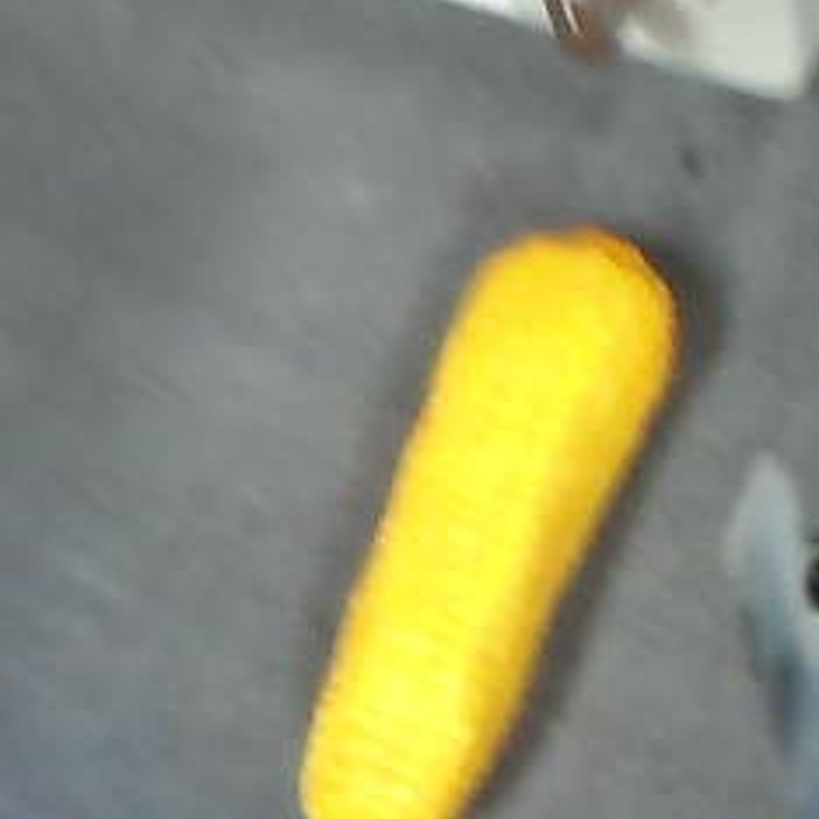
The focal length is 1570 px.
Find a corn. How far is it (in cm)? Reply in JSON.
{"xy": [554, 365], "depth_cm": 30.6}
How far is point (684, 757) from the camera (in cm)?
31.1
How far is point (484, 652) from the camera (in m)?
0.30
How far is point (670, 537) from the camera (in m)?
0.33
